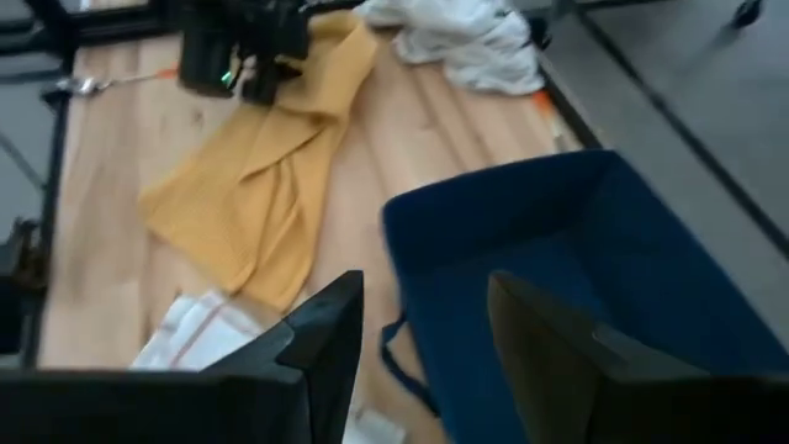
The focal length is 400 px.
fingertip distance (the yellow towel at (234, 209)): 44.4 cm.
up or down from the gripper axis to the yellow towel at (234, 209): Down.
